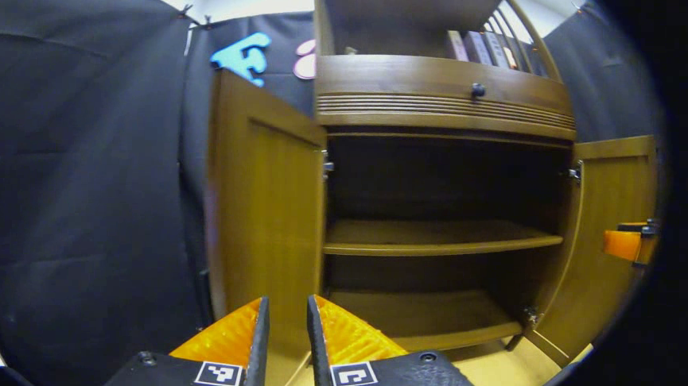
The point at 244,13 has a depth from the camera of 96.4 centimeters.
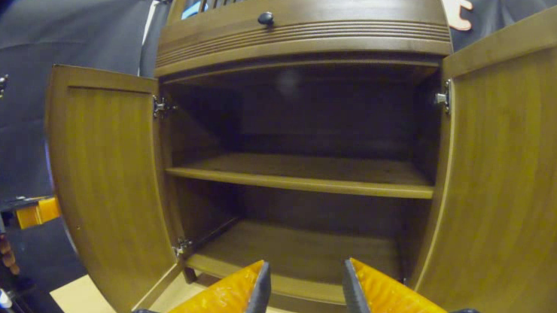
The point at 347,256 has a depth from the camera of 55.7 centimeters.
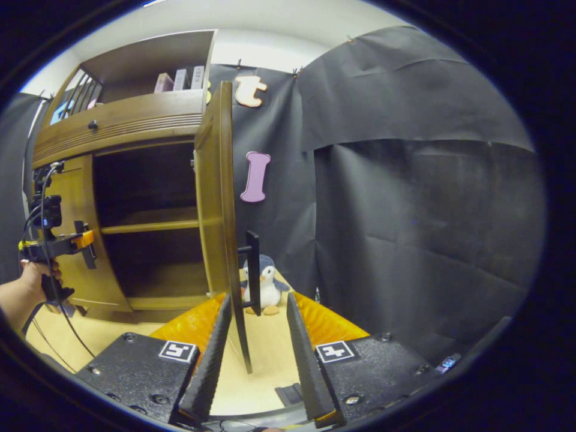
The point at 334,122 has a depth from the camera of 72.8 centimeters.
